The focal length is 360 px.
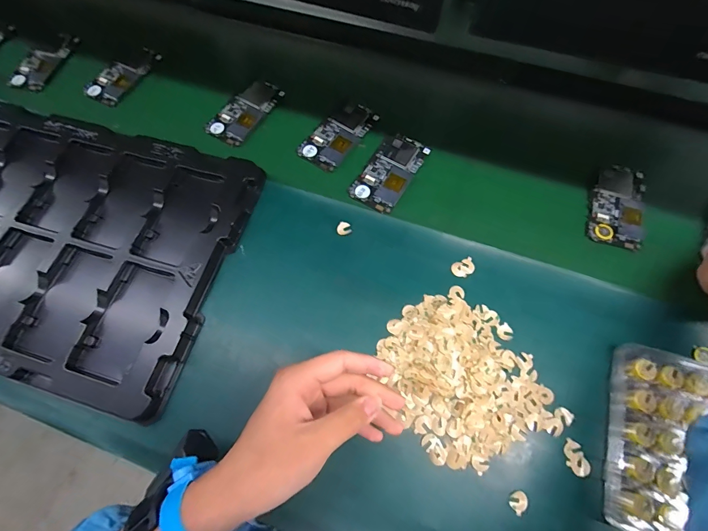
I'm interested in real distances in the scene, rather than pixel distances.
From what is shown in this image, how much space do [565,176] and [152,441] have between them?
0.861 m

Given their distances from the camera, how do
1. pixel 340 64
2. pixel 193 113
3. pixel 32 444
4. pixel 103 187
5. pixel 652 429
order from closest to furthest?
pixel 652 429, pixel 103 187, pixel 193 113, pixel 340 64, pixel 32 444

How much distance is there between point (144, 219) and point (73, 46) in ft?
1.310

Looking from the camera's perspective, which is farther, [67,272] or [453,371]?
[67,272]

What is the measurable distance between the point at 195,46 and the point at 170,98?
0.378 feet

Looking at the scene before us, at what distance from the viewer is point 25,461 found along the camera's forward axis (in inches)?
41.13

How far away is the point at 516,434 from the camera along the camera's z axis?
37.6cm

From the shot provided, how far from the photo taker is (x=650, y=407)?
35.6 centimetres

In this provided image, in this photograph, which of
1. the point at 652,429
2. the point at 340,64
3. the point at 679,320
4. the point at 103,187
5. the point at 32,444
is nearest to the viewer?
the point at 652,429

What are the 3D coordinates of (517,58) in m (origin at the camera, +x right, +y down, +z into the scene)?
(0.308, -0.392, 0.687)

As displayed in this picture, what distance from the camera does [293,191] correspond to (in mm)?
490

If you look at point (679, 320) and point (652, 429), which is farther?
point (679, 320)

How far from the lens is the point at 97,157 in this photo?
20.09 inches

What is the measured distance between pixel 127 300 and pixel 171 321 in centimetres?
8.0

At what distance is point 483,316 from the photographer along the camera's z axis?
0.418m

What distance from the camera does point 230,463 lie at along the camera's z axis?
265mm

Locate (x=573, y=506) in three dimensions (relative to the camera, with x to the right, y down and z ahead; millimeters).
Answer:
(215, 237, 358)

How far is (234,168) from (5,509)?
4.198 ft

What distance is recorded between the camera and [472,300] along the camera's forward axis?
0.427 m

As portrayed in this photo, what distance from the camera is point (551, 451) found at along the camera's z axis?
1.217 ft

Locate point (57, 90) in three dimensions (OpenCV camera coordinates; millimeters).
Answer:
(-479, -283, 588)

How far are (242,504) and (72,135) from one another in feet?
1.741
